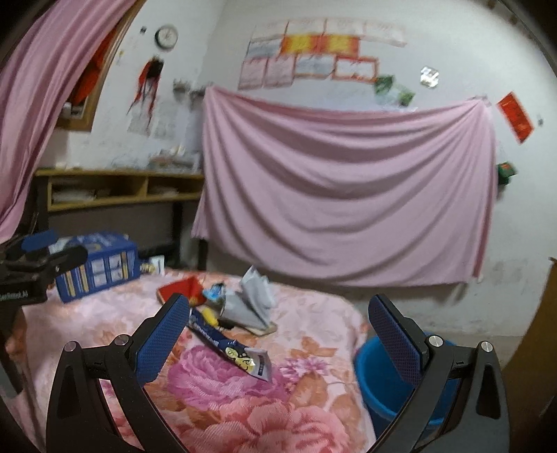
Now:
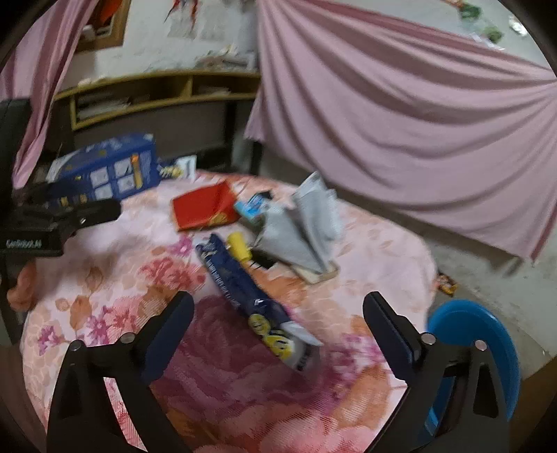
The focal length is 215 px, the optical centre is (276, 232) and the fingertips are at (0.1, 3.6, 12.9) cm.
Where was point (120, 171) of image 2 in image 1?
[113, 264]
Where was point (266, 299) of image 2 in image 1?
[233, 340]
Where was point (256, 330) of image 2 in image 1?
[230, 356]
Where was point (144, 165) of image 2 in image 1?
[130, 261]
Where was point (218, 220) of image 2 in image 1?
[192, 302]
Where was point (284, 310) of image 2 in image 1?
[245, 346]
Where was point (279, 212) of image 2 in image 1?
[232, 293]
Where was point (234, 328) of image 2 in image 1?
[216, 360]
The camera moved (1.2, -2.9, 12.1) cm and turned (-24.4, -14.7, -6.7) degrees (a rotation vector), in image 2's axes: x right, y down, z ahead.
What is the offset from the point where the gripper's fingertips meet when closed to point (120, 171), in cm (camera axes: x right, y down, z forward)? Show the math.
Match in image 1: (113, 264)
Lens distortion: too large to triangulate
Depth ≈ 22.9 cm
Right of the camera ≈ -21.4 cm
Down from the camera ≈ -8.4 cm
From the fingertips = (right, down, depth) − fingertips = (-21.4, -8.4, 22.9) − (0.1, 3.6, 12.9) = (-21.5, -12.0, 10.0) cm
Would the fingertips close on that exact spot? no
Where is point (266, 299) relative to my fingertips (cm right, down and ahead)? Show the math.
Match in image 1: (233, 340)
Lens distortion: too large to triangulate
Depth ≈ 14.5 cm
Right of the camera ≈ -0.7 cm
Down from the camera ≈ 4.7 cm
From the fingertips = (right, down, depth) − fingertips = (-0.7, 4.7, 14.5) − (0.1, 3.6, 12.9) = (-0.8, 1.1, 1.6) cm
Would the fingertips close on that exact spot? maybe
